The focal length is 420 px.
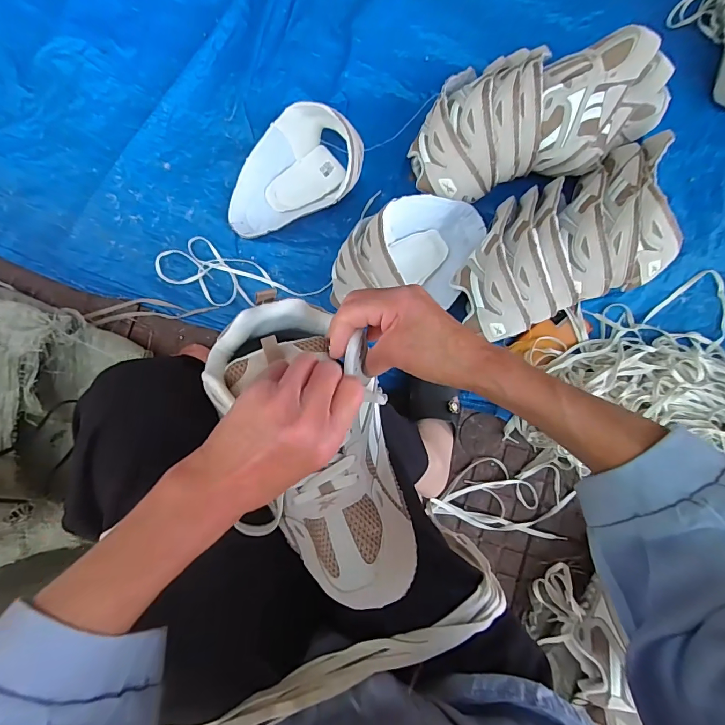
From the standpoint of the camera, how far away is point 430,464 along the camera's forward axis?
58.5 cm

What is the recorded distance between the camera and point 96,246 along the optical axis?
2.298ft

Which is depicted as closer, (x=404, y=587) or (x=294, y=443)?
(x=294, y=443)

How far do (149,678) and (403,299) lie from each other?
285 millimetres

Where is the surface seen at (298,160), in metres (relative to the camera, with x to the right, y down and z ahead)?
(-0.110, -0.350, 0.719)

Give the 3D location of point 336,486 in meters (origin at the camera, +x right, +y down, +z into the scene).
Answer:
(-0.019, 0.091, 0.305)

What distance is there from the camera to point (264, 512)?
1.074 feet

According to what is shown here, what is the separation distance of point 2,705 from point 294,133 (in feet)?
2.396

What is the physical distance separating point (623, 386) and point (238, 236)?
2.225 ft

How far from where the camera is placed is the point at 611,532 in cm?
28.4

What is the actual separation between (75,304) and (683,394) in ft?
3.306

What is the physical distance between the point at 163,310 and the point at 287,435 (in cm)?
57.7

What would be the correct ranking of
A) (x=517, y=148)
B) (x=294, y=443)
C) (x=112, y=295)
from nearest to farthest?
(x=294, y=443) < (x=517, y=148) < (x=112, y=295)

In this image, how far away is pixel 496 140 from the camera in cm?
60.8

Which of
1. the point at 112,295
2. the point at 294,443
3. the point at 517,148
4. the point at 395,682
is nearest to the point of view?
the point at 294,443

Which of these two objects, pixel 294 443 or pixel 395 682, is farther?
pixel 395 682

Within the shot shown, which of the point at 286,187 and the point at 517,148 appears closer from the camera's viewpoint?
the point at 517,148

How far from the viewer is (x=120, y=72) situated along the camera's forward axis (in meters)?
0.734

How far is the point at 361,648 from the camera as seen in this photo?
32.6cm

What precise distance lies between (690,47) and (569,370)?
62.9cm

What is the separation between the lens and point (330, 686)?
0.318 metres

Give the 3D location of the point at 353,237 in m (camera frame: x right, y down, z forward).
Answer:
(-0.013, -0.184, 0.612)

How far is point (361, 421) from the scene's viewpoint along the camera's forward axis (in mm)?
324
